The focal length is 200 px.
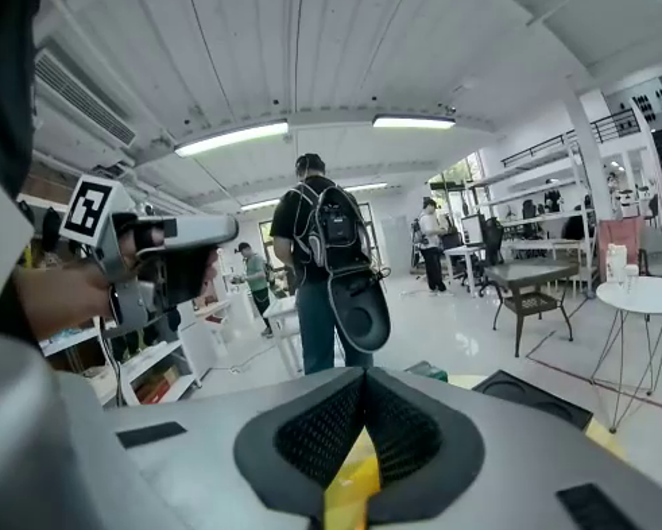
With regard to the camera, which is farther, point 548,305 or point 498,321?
point 498,321

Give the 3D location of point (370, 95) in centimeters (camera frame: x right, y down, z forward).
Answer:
(40.9, -211.2, 209.6)

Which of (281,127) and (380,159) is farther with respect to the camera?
(380,159)

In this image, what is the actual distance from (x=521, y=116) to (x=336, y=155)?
3.469 metres

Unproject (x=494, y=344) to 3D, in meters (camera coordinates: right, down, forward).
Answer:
(1.511, 0.759, 1.479)

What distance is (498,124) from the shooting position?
258.7cm

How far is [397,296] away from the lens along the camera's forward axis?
4112 mm

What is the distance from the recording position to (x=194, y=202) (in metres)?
4.068

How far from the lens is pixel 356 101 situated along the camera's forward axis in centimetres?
221.1

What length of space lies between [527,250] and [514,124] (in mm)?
2337

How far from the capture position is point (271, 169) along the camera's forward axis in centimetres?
372.5

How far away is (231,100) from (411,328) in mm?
3435

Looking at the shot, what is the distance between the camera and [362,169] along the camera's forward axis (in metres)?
4.505

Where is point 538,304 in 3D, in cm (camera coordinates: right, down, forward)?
(181.6, 34.5, 124.4)

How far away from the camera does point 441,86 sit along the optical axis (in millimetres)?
1888

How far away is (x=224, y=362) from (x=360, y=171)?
4615 mm

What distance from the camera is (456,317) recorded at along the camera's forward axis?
230.3cm

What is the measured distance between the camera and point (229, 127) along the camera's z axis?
219.3 cm

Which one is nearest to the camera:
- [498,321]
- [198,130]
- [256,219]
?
[498,321]

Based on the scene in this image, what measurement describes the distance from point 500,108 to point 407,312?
374.9cm

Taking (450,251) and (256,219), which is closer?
(450,251)

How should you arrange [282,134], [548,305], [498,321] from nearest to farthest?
[548,305] < [498,321] < [282,134]

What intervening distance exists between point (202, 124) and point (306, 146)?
1630 mm
